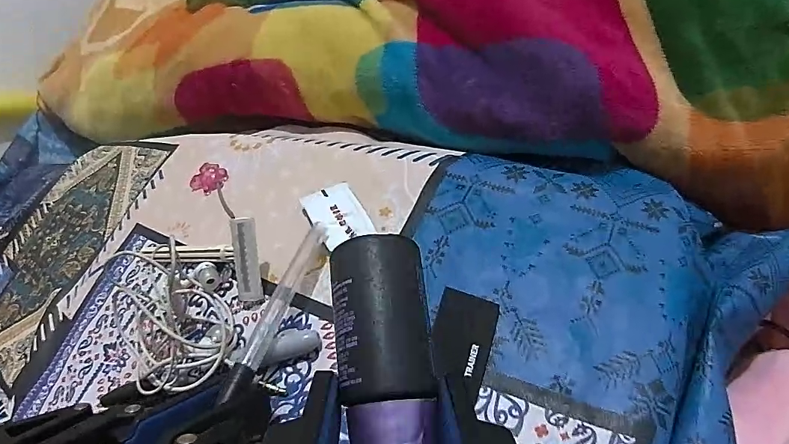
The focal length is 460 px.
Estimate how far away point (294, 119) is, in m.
0.349
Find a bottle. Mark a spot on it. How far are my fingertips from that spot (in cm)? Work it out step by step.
Where the fingertips would meet: pixel (385, 402), depth ≈ 12.9 cm
Bottle: pixel (380, 311), depth ≈ 11.4 cm
Ahead = object depth - fingertip depth = 11.4 - 12.9 = -1.5 cm
Right of the fingertips ≈ -0.1 cm
Down from the fingertips ≈ -2.8 cm
Straight-line distance = √(ahead² + right² + down²) = √((-1.5)² + (-0.1)² + (-2.8)²) = 3.2 cm
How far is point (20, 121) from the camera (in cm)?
92.2
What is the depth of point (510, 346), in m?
0.181
